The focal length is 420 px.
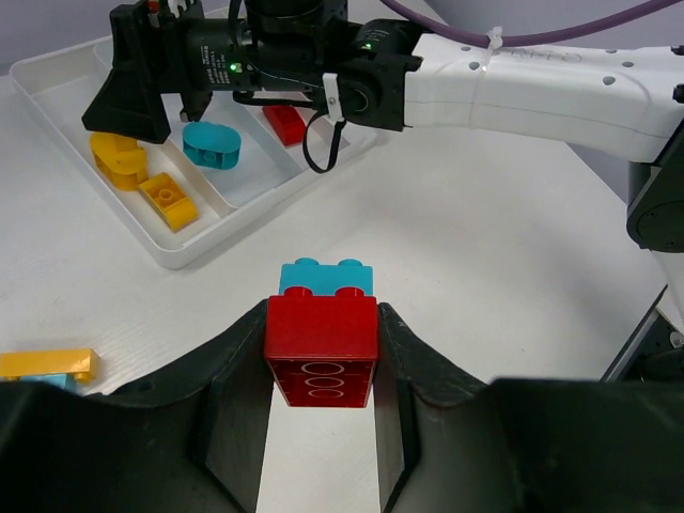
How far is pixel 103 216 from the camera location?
16.65 inches

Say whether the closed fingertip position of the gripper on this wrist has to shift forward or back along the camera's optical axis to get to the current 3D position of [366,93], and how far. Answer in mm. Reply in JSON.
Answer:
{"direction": "forward", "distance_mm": 152}

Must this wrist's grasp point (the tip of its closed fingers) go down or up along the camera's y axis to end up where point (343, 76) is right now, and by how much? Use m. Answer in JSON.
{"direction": "up", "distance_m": 0.152}

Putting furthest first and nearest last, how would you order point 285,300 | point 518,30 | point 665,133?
point 518,30
point 665,133
point 285,300

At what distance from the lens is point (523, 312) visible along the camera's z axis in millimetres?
526

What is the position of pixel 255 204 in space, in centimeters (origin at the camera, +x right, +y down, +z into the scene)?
(-8.5, -6.1, 43.5)

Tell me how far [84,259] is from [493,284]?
18.19 inches

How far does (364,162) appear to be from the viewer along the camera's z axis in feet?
1.820

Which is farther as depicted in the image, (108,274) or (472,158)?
(472,158)

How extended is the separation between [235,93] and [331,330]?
32.5cm

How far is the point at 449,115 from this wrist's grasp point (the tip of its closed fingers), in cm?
21.4

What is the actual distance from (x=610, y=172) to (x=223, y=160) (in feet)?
2.140

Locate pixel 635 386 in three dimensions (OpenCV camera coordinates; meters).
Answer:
(0.025, 0.010, 0.034)

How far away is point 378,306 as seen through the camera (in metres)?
0.135

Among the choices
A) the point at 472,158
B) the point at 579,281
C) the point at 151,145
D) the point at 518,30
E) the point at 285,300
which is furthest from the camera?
the point at 518,30

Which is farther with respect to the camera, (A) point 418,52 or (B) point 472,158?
(B) point 472,158

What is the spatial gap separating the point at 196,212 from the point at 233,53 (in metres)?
0.175

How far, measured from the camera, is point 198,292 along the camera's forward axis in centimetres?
41.8

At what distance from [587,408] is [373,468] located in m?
0.407

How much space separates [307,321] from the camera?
114 mm

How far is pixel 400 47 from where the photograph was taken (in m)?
0.300

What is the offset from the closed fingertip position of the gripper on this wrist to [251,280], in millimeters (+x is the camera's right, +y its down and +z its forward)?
(-85, 2, 290)

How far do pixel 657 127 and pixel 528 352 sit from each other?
0.315 metres

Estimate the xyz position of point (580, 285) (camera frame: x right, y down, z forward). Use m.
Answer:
(0.337, 0.032, 0.575)

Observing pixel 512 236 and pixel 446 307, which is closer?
pixel 446 307

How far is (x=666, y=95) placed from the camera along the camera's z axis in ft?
0.799

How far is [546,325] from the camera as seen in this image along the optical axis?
527mm
